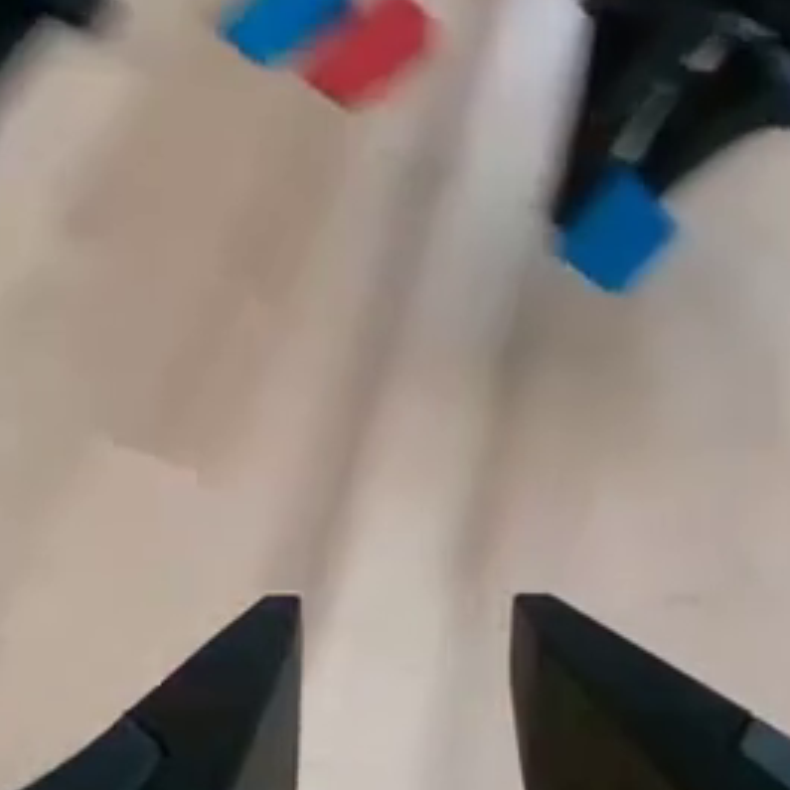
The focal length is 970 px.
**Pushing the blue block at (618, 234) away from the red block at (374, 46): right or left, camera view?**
Right

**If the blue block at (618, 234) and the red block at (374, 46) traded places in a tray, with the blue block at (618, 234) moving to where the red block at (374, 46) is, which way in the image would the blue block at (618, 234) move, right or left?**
Left

